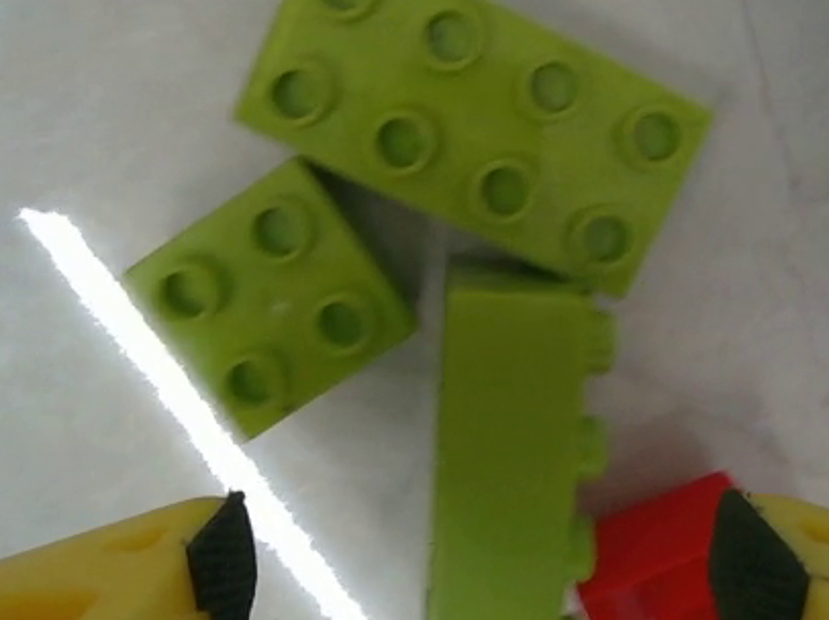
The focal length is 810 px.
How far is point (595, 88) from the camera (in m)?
0.115
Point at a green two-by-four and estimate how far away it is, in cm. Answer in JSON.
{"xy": [474, 129], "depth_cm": 11.5}
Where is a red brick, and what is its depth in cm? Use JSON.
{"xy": [652, 610], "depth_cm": 12.5}
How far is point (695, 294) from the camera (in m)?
0.140
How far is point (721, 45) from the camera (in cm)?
13.4
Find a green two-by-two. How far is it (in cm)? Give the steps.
Pixel: (274, 290)
Edges: (184, 360), (360, 239)
Size in pixels = sqrt((360 - 184)^2 + (360 - 239)^2) = 214 px
Real size: about 3.2 cm
Depth = focal length * real size / size in pixels = 810 * 3.2 / 214 = 12.1 cm
